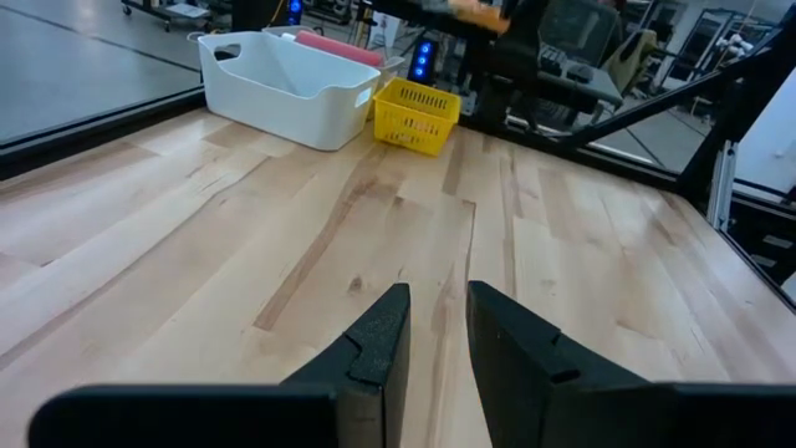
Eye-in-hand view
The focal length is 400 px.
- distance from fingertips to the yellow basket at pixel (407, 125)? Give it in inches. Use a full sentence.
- The yellow basket at pixel (407, 125) sits 17.5 inches from the gripper's fingertips.
